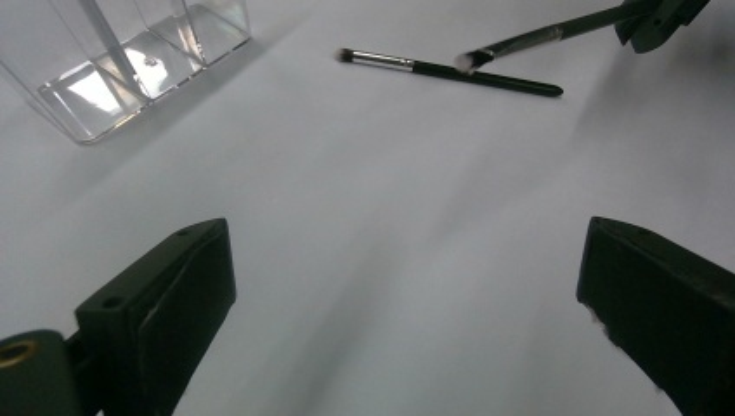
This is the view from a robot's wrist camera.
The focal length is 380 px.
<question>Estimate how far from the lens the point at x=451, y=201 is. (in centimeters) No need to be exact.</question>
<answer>20 centimeters.</answer>
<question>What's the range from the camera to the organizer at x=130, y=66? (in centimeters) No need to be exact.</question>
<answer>20 centimeters.</answer>
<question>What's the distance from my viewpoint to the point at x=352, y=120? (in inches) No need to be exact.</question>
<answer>9 inches.</answer>
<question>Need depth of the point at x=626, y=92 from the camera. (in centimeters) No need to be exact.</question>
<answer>26 centimeters.</answer>
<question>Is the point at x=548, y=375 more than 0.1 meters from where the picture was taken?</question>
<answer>Yes.</answer>
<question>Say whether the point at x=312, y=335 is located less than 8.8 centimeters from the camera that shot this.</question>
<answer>No.</answer>
